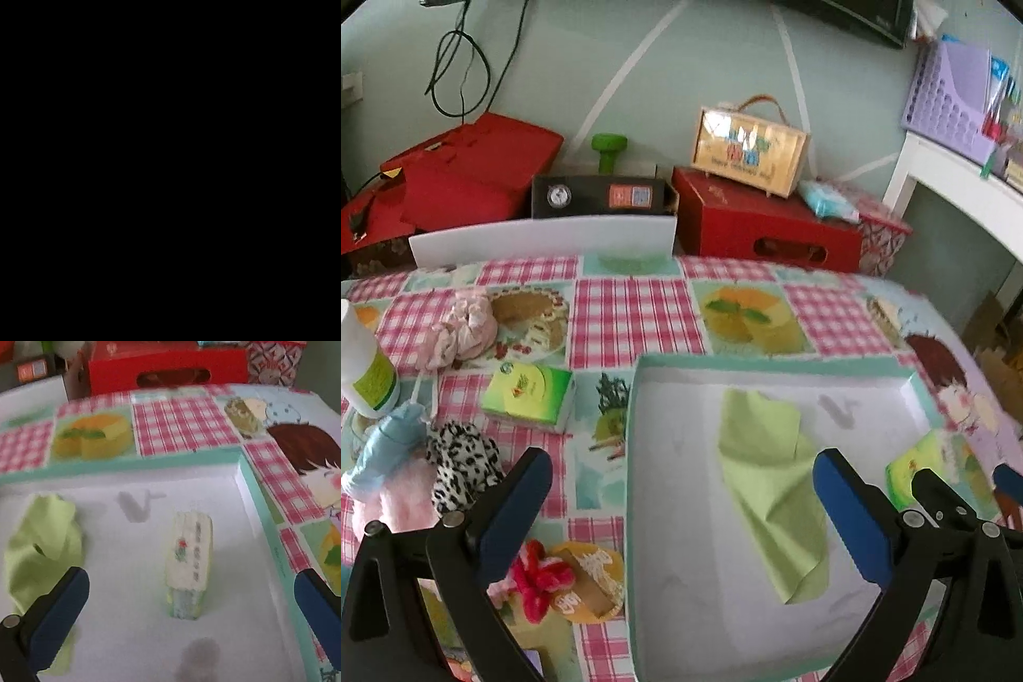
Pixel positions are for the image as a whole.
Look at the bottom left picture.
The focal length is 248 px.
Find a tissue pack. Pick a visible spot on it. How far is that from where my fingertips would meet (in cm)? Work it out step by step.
Where the fingertips would meet: at (191, 564), depth ~ 12.9 cm
Tissue pack: at (189, 563), depth ~ 12.3 cm
Ahead = object depth - fingertip depth = 12.3 - 12.9 = -0.6 cm
Right of the fingertips ~ -0.1 cm
Down from the fingertips ~ -0.2 cm
Distance = sqrt(ahead**2 + right**2 + down**2) = sqrt((-0.6)**2 + (-0.1)**2 + (-0.2)**2) = 0.6 cm
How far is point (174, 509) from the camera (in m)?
0.225
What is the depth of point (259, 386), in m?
0.407
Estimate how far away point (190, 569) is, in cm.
12.1
